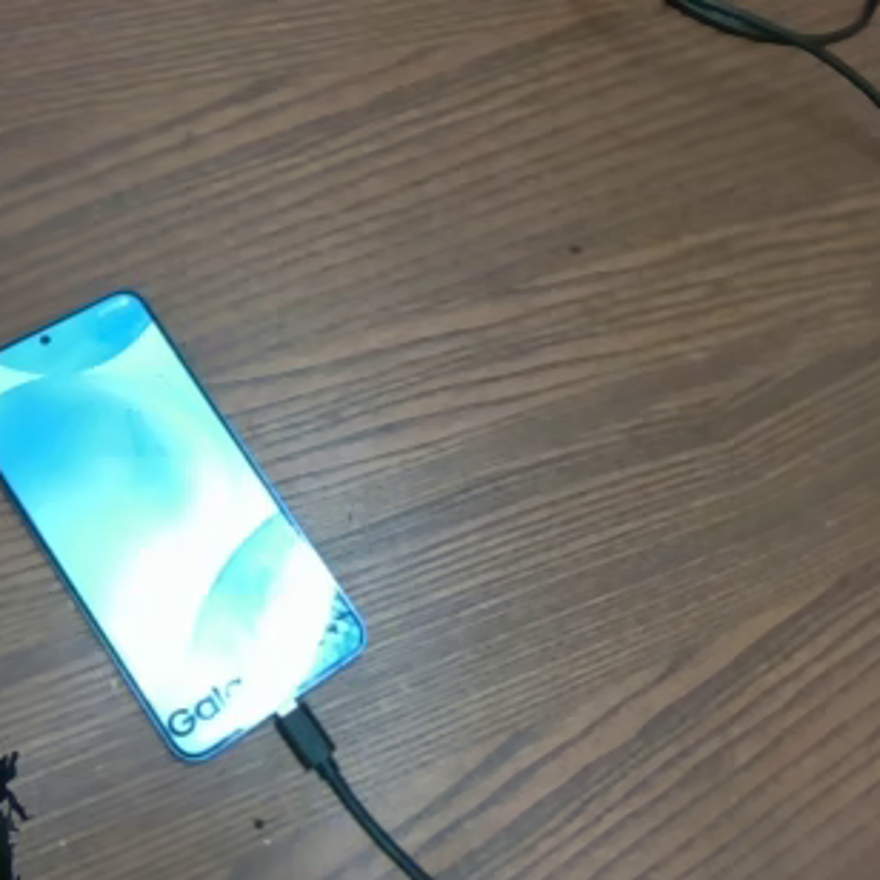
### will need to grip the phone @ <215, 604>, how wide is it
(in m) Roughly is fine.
0.07 m

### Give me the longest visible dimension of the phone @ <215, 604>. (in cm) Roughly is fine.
16 cm

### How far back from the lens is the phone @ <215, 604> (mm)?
316 mm

